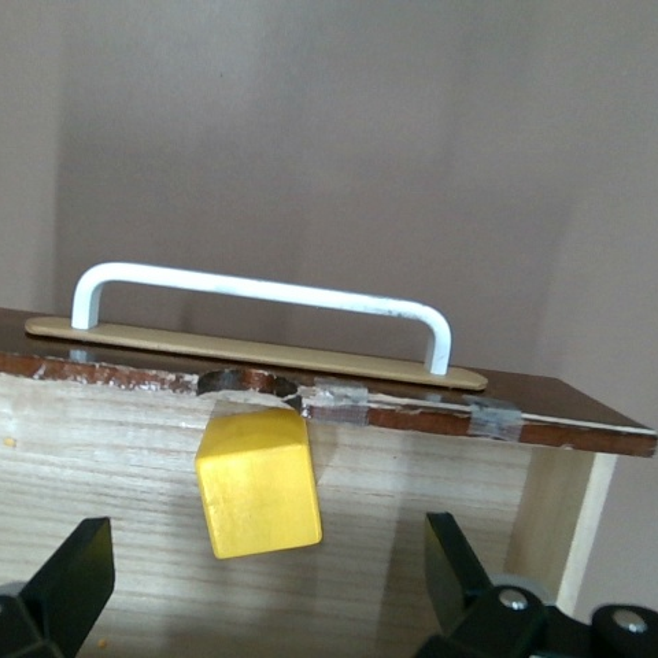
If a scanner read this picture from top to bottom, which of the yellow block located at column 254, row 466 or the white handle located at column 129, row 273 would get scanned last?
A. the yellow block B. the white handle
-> A
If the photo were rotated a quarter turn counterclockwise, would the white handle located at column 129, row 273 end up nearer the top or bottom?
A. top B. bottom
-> B
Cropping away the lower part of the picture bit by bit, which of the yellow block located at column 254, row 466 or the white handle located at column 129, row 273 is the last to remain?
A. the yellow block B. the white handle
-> B
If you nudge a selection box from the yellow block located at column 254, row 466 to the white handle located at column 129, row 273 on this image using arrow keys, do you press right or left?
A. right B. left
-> B
